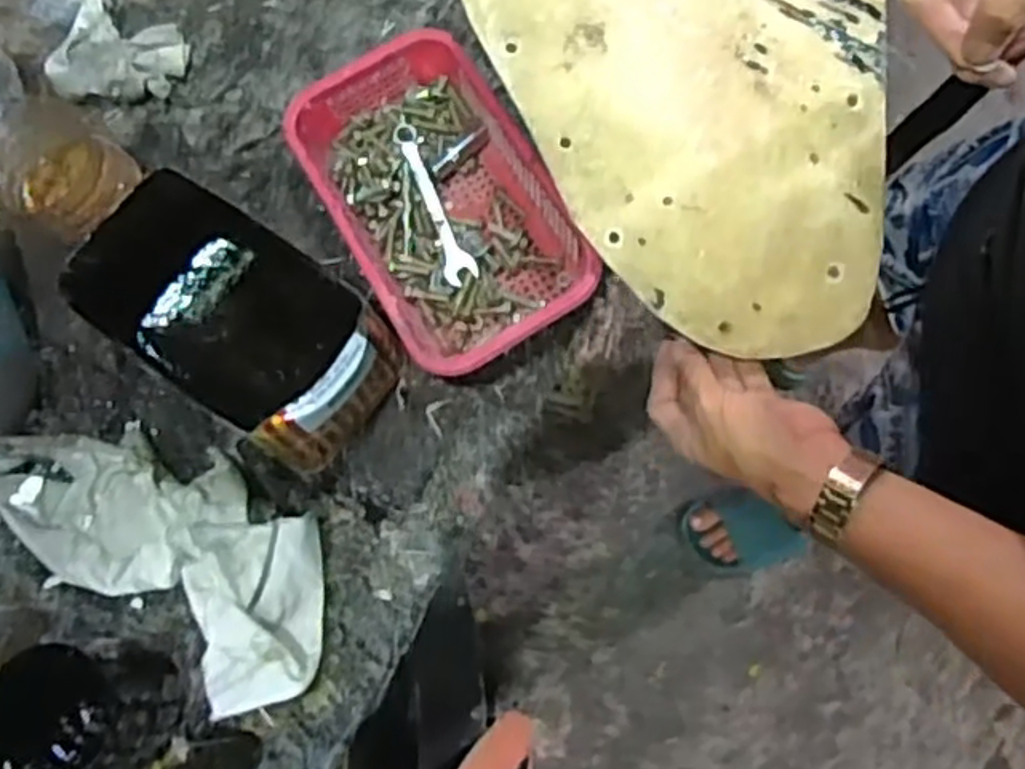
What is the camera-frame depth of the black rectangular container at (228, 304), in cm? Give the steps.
Edges: (100, 221), (372, 420)
True span parallel to the image plane ≈ 20.7 cm
Span in pixels = √((372 − 100)² + (420 − 221)²) = 337 px
Focal length ≈ 910 px
Depth = focal length × true span ÷ span in pixels = 910 × 20.7 ÷ 337 = 55.9 cm
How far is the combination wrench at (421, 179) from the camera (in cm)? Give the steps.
Edges: (395, 128), (467, 285)
True span parallel to the image plane ≈ 11.6 cm
Span in pixels = √((467 − 395)² + (285 − 128)²) = 173 px
Depth = focal length × true span ÷ span in pixels = 910 × 11.6 ÷ 173 = 61.0 cm
